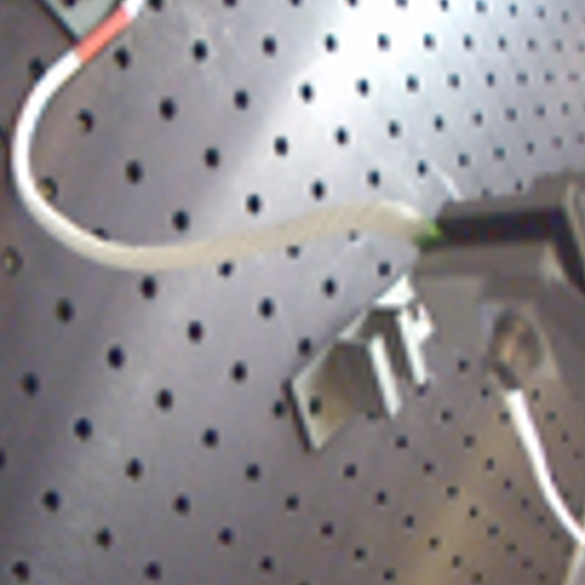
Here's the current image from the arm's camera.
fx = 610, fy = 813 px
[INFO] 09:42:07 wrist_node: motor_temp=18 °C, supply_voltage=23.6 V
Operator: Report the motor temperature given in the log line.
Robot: The motor temperature is 18 °C.
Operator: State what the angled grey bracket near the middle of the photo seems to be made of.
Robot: It seems to be made of metal.
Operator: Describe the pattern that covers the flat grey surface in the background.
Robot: It is covered in rows of small, round, dark holes.
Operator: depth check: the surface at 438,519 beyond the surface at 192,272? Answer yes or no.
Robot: yes
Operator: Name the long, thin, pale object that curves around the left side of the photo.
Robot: A cable or tube
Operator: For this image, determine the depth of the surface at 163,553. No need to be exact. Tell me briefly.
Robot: 24 cm from the camera.
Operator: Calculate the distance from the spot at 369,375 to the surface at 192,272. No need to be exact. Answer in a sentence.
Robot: It's about 9 cm.
